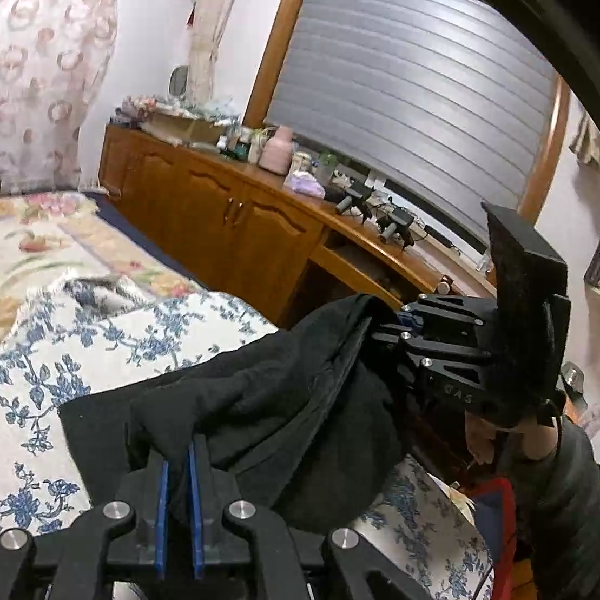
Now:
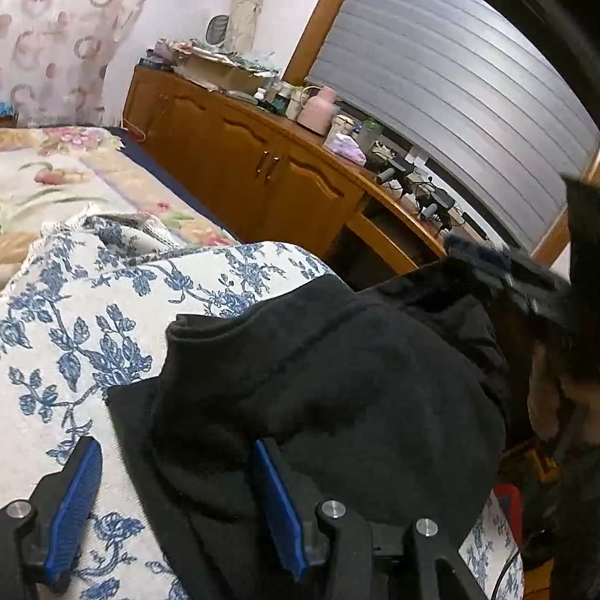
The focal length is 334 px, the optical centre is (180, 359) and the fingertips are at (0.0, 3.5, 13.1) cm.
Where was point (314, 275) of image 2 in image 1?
[232, 315]
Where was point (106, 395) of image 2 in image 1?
[59, 411]
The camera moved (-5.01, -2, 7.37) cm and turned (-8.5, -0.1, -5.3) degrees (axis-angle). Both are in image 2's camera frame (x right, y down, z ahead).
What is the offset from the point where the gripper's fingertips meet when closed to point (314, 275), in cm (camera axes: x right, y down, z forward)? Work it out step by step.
In image 1: (232, 315)
Lens distortion: too large to triangulate
Estimated depth ≈ 25.4 cm
Right of the camera ≈ 11.0 cm
Down from the camera ≈ -7.0 cm
From the fingertips = (right, down, depth) - fingertips = (11.0, -7.0, 25.4) - (0.0, 3.5, 13.1) = (11.0, -10.5, 12.3) cm
Would the fingertips close on that exact spot? no
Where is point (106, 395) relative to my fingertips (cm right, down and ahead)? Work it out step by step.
In image 1: (59, 411)
Lens distortion: too large to triangulate
Estimated depth ≈ 14.0 cm
Right of the camera = (x - centre x) · depth / focal length = (106 - 180) · 14.0 / 334 = -3.1 cm
Down from the camera = (y - centre y) · depth / focal length = (395 - 359) · 14.0 / 334 = 1.5 cm
From the fingertips = (right, down, depth) - fingertips = (-3.1, 1.5, 14.0) - (0.0, 3.5, 13.1) = (-3.1, -2.0, 0.9) cm
Would the fingertips close on that exact spot? maybe
